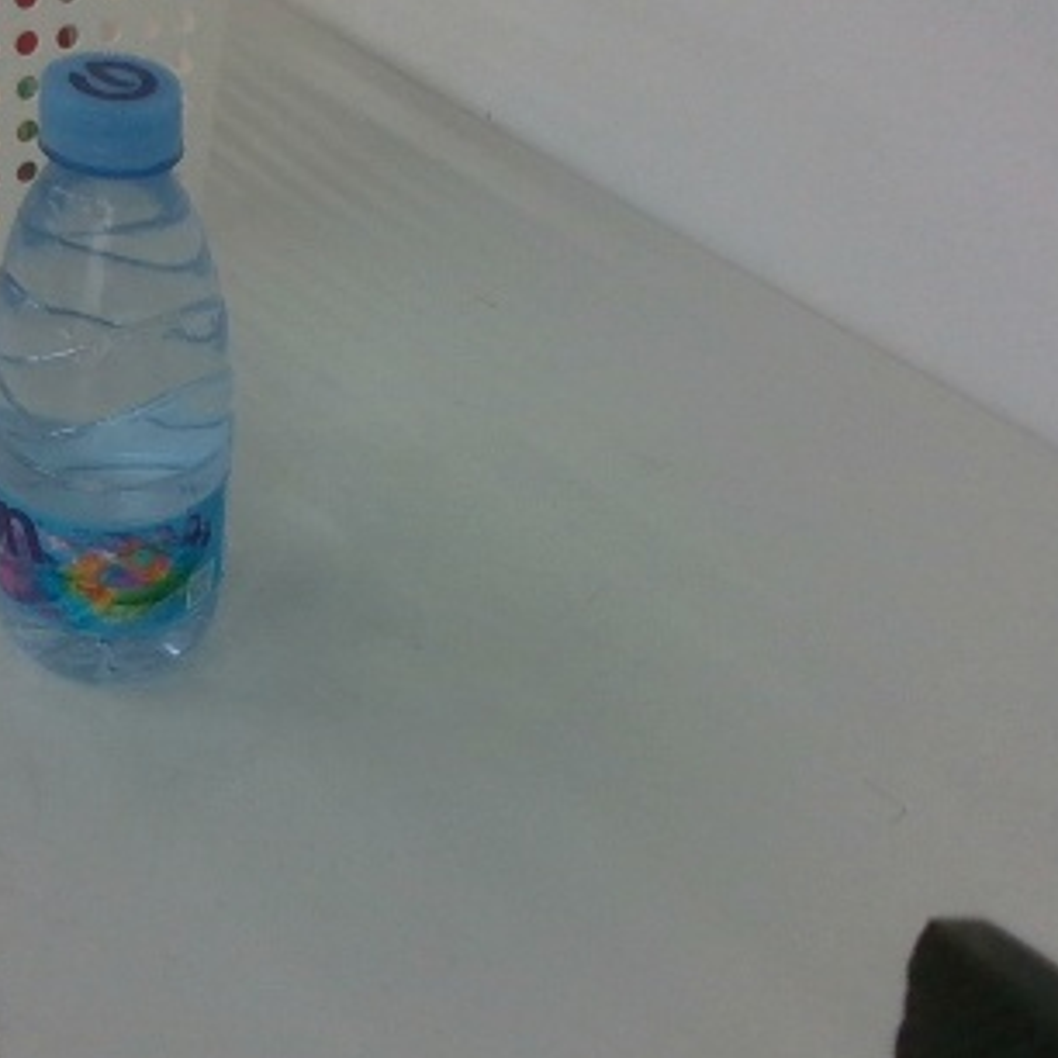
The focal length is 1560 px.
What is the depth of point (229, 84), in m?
0.751
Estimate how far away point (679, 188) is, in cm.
68.8
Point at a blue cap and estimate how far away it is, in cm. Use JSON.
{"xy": [112, 98], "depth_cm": 33.8}
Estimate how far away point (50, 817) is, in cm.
40.9
